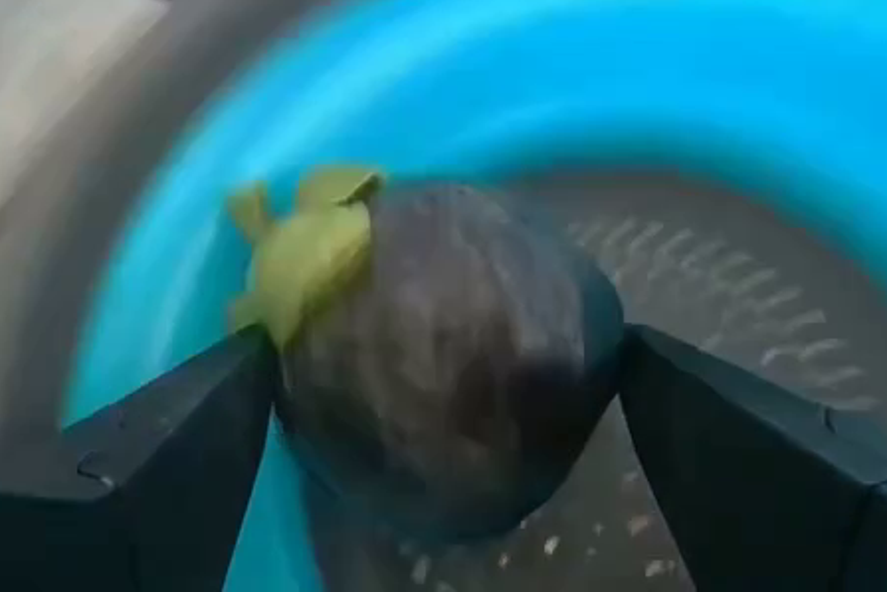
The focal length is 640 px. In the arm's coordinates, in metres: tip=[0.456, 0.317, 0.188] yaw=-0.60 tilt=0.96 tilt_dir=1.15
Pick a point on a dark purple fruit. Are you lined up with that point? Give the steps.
Dark purple fruit: pixel (434, 406)
Going straight down, the gripper lands at: (457, 354)
Offset right in the image ~ -0.001 m
Offset up in the image ~ -0.014 m
Image right, in the arm's axes = (cos(yaw), sin(yaw)) = (cos(-0.60), sin(-0.60)) = (0.825, -0.565)
Image up, in the arm's axes = (-sin(yaw), cos(yaw)) = (0.565, 0.825)
Move = offset right * image right + offset up * image up = -0.001 * (0.825, -0.565) + (-0.014) * (0.565, 0.825) = (-0.009, -0.011) m
New position = tip + move = (0.456, 0.317) + (-0.009, -0.011) = (0.447, 0.306) m
Distance to move = sqrt((-0.009)**2 + (-0.011)**2) = 0.014 m
Lined up (within 0.02 m)? 0.014 < 0.02, so yes
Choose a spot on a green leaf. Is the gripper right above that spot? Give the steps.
Green leaf: pixel (309, 266)
Going straight down, the gripper lands at: (457, 354)
Offset right in the image ~ -0.018 m
Offset up in the image ~ 0.007 m
Image right, in the arm's axes = (cos(yaw), sin(yaw)) = (cos(-0.60), sin(-0.60)) = (0.825, -0.565)
Image up, in the arm's axes = (-sin(yaw), cos(yaw)) = (0.565, 0.825)
Move = offset right * image right + offset up * image up = -0.018 * (0.825, -0.565) + 0.007 * (0.565, 0.825) = (-0.011, 0.016) m
New position = tip + move = (0.456, 0.317) + (-0.011, 0.016) = (0.445, 0.333) m
Distance to move = sqrt((-0.011)**2 + 0.016**2) = 0.019 m
Lined up (within 0.02 m)? 0.019 < 0.02, so yes
